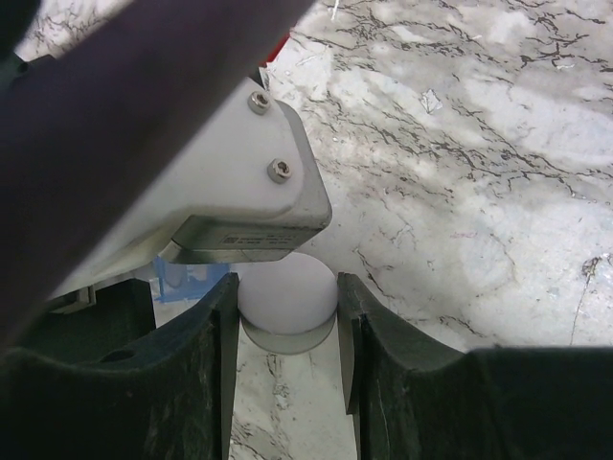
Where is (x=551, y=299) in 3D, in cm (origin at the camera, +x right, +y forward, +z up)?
(10.1, 15.5, -2.8)

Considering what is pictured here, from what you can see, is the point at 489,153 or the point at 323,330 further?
the point at 489,153

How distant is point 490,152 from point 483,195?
0.019 m

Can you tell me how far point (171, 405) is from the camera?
0.069 metres

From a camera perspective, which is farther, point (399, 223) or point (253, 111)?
point (399, 223)

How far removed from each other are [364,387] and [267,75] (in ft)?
0.579

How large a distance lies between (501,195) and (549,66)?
59 millimetres

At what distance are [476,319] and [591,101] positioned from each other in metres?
0.104

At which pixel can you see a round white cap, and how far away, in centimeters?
(287, 292), 13.8 centimeters

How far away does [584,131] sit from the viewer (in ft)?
0.511

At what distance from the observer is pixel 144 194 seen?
70 millimetres

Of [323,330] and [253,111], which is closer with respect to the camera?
[253,111]

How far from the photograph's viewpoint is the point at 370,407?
0.090 meters

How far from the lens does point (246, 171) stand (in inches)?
3.21

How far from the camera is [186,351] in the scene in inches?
3.05

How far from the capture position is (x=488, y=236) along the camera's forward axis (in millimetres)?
165

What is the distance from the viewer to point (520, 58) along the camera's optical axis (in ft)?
0.547

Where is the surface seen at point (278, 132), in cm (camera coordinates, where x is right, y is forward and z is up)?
(-0.7, 9.3, 2.5)
